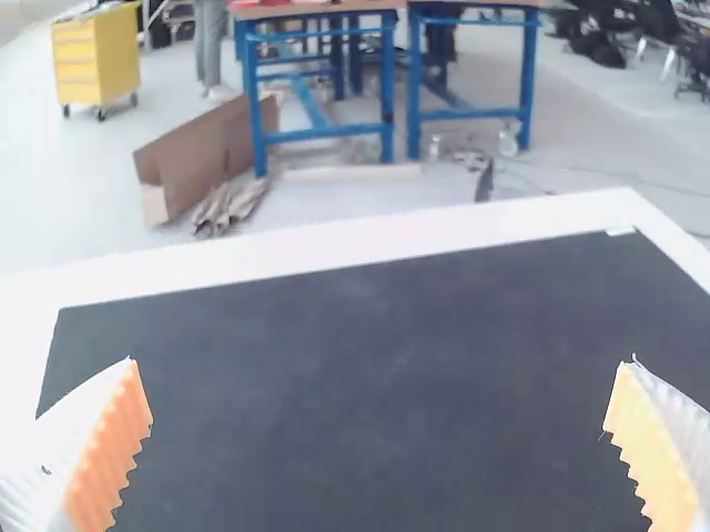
Who is nearer to the camera, the point at [286, 102] or the point at [600, 289]? Answer: point at [600, 289]
What's the range from the camera to the point at [665, 175]? Give it in m. Answer: 3.33
Report the depth value at the point at [594, 123]. Give it in m. Answer: 4.06
How far does the point at [17, 166] lie from the point of view of this shot? Give it in m. Answer: 3.51
What's the distance to the point at [38, 366] from the camera position? Give it in m. Answer: 0.72
